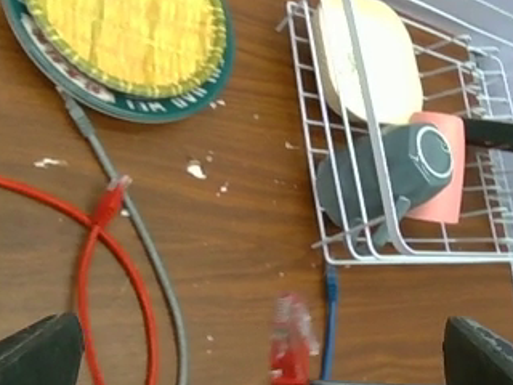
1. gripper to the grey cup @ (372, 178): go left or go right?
right
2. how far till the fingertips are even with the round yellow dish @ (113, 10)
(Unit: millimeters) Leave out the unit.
395
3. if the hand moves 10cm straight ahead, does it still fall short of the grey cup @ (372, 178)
Yes.
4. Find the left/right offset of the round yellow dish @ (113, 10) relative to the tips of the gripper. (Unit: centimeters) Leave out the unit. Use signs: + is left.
13.7
